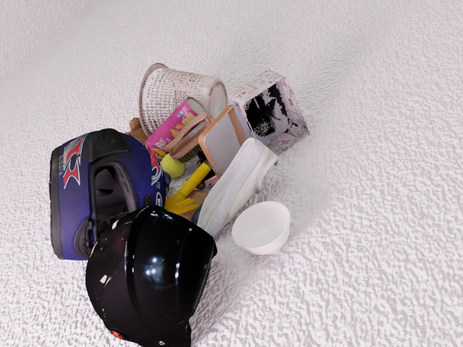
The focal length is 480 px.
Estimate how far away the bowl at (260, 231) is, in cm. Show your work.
Edges: (231, 228), (290, 228)
Actual size parallel to the image plane: about 11.2 cm
Size in the image = 290 - 231 = 59 px
Distance from the camera = focal length * actual size / size in the image = 480 * 11.2 / 59 = 91.1 cm
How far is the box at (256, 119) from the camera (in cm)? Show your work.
Edges: (201, 148), (296, 100)
Actual size parallel to the image plane: about 24.6 cm
Size in the image = sqrt((296 - 201)^2 + (148 - 100)^2) = 106 px
Distance from the camera = focal length * actual size / size in the image = 480 * 24.6 / 106 = 111.4 cm
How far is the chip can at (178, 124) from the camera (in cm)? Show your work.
Edges: (198, 102), (152, 151)
Actual size parallel to the image plane: about 17.7 cm
Size in the image = sqrt((198 - 152)^2 + (151 - 102)^2) = 67 px
Distance from the camera = focal length * actual size / size in the image = 480 * 17.7 / 67 = 126.8 cm
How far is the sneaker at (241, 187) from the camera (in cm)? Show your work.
Edges: (265, 145), (205, 231)
Actual size parallel to the image plane: about 22.6 cm
Size in the image = sqrt((265 - 205)^2 + (231 - 145)^2) = 105 px
Distance from the camera = focal length * actual size / size in the image = 480 * 22.6 / 105 = 103.3 cm
